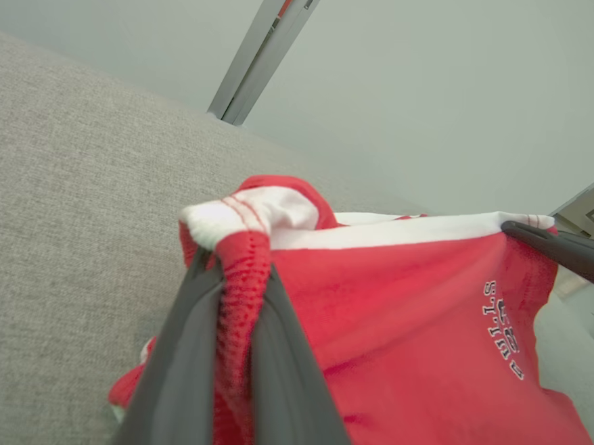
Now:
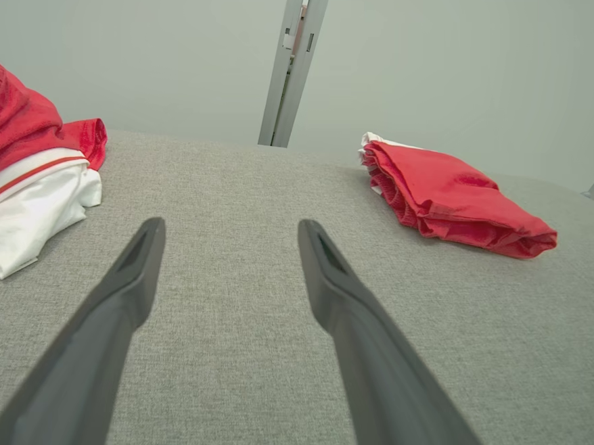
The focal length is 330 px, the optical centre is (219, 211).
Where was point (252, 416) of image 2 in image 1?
out of view
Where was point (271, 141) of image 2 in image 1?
[227, 108]
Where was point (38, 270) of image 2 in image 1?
out of view
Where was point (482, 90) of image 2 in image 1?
[464, 122]
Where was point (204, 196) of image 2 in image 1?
[91, 221]
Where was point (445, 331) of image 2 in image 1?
out of view
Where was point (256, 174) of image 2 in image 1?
[205, 181]
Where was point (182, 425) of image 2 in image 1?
out of view
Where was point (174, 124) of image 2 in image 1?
[104, 45]
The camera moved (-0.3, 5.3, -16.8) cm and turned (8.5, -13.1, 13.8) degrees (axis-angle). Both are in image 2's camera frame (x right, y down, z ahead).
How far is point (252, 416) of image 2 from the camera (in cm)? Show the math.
Match in image 1: out of view, so can't triangulate
Depth by eye ~ 17.6 cm
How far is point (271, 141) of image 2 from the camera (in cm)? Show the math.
Match in image 1: (227, 108)
Lens distortion: small
Without the rotation = (227, 108) rotated by (-8.5, 13.1, -13.8) degrees = (283, 150)
Disparity in x = 283 - 271 = 12 px
Pixels from centre = 283 - 219 = 64 px
Depth = (focal length * move right - pixels from centre * move ahead) / disparity = (330 * (-0.3) - 64 * (-16.8)) / 12 = (-99 - (-1075.2)) / 12 = 976.2 / 12 = 81.4 cm
